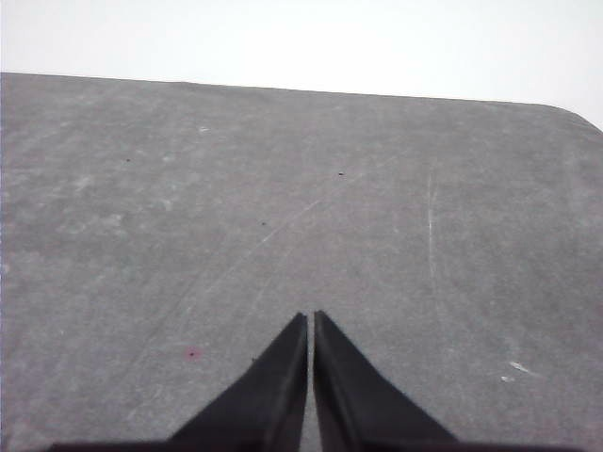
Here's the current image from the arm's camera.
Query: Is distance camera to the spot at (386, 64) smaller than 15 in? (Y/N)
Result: N
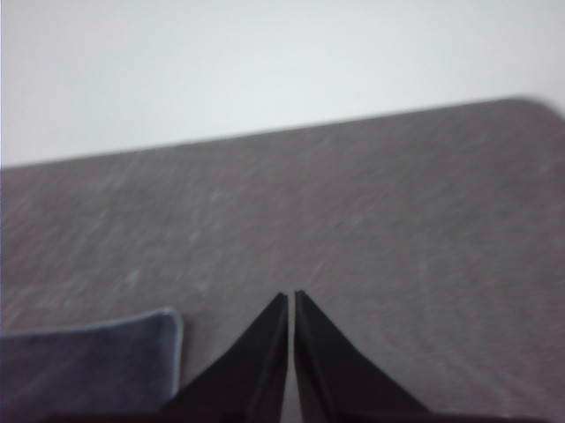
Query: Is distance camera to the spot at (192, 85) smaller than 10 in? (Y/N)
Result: N
